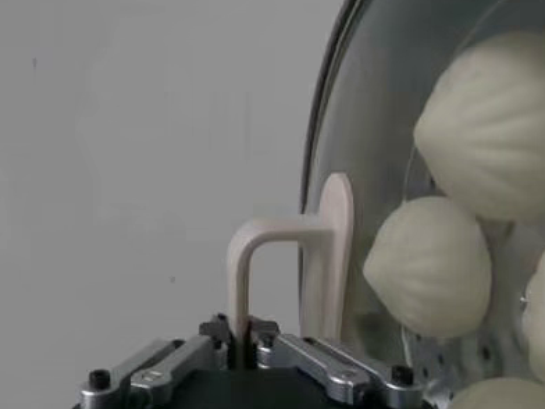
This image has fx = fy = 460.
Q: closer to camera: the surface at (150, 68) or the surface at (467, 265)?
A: surface at (467, 265)
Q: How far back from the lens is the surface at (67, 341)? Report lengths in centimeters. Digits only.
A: 47.7
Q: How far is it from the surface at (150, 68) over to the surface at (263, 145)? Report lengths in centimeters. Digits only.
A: 13.9
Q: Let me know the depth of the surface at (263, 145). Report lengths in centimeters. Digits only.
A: 48.4
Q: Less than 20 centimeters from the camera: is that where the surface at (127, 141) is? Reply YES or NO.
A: NO
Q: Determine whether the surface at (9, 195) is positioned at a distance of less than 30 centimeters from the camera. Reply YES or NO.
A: NO
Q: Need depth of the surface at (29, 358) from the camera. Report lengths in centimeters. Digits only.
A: 47.3
